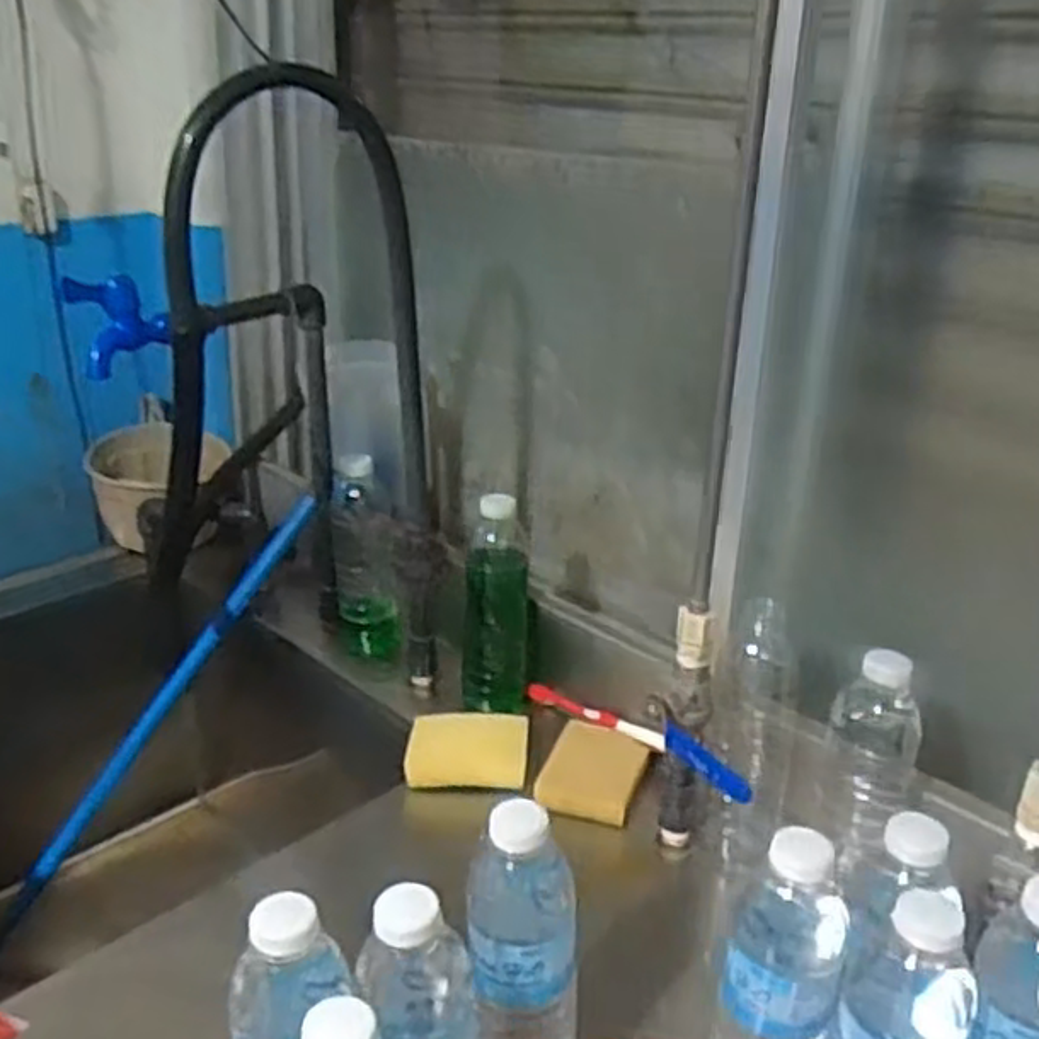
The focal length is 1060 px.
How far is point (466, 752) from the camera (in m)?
0.91
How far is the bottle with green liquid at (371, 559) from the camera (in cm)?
107.8
